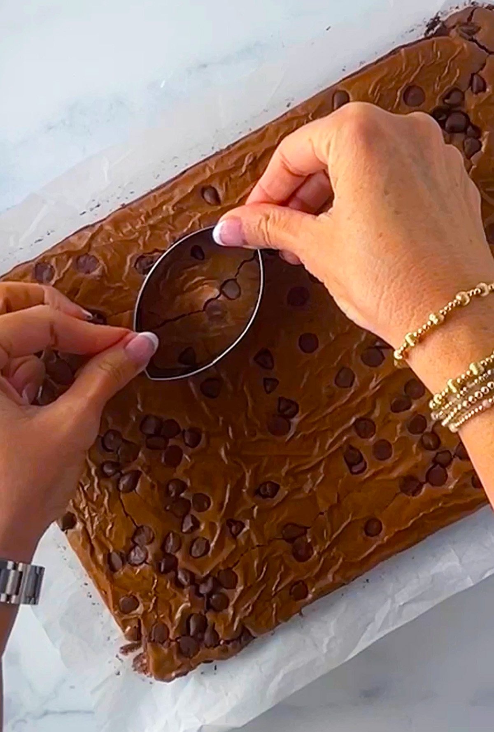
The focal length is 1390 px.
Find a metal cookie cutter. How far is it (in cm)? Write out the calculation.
Location: (159, 276)
Edge pixels: (166, 380), (211, 226)
Size in pixels = √((211 - 166)² + (380 - 226)²) = 160 px
Physical size ≈ 8.0 cm
Depth = focal length · physical size / size in pixels = 1390 · 8.0 / 160 = 69.5 cm
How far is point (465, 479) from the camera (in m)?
0.70
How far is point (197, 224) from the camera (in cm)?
70.0
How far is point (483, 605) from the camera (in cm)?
74.0
